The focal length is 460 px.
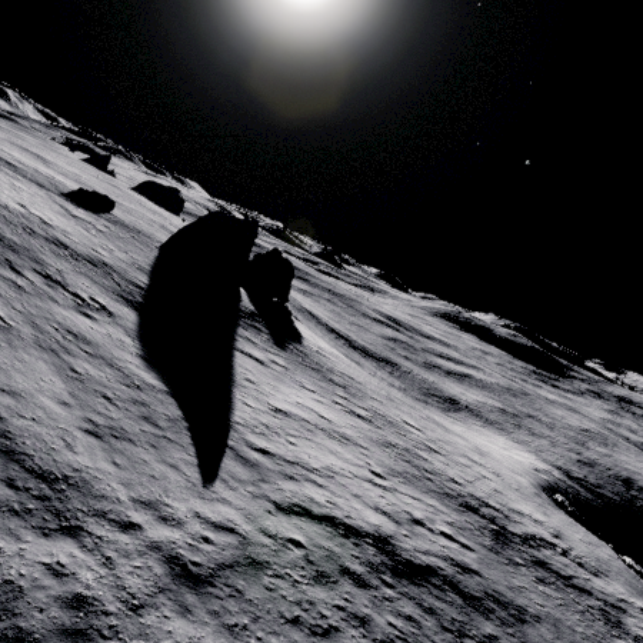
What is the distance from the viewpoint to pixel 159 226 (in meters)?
50.4

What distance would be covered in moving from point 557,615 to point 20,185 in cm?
3622

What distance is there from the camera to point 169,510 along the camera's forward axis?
1083 centimetres

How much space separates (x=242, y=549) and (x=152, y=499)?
244 centimetres

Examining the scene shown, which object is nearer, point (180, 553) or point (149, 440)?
point (180, 553)

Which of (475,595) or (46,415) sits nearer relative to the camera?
(46,415)

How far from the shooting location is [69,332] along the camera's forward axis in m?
15.4

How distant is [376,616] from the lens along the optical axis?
444 inches

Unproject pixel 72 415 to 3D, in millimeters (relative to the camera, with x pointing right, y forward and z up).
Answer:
(-6530, 11715, -2433)

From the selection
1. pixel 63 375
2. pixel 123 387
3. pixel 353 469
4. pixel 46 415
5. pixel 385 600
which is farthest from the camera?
pixel 353 469

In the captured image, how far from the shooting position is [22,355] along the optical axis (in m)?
12.6

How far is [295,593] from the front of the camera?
10.5 metres

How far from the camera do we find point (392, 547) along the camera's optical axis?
14.5m

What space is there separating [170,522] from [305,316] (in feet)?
213

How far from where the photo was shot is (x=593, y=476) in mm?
79736

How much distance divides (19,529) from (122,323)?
39.0 feet

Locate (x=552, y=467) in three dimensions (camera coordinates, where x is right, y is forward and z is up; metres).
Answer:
(34.67, 72.09, -22.02)

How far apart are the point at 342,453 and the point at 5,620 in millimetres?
13784

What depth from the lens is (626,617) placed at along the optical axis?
1942 cm

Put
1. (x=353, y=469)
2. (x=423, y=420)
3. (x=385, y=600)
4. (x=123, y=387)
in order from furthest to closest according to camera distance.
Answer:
(x=423, y=420) > (x=353, y=469) > (x=123, y=387) > (x=385, y=600)

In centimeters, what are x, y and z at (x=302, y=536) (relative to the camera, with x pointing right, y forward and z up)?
(-56, 1263, -581)

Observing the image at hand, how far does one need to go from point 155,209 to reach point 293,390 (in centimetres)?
5920

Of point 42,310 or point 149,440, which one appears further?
point 42,310
